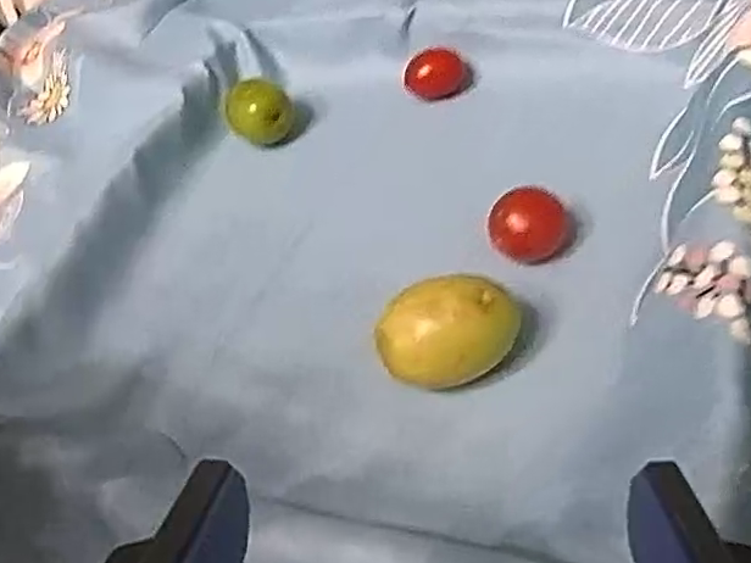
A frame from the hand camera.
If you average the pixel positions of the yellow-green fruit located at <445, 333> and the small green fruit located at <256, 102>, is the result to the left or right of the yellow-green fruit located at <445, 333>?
Left
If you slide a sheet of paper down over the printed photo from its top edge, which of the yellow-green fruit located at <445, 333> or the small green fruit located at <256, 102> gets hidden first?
The small green fruit
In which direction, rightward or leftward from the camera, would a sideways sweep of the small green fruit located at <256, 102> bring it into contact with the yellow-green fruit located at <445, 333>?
Rightward
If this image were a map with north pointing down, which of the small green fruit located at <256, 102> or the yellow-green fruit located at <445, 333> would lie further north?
The yellow-green fruit
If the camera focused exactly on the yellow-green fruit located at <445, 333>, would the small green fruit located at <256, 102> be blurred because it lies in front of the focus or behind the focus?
Behind the focus
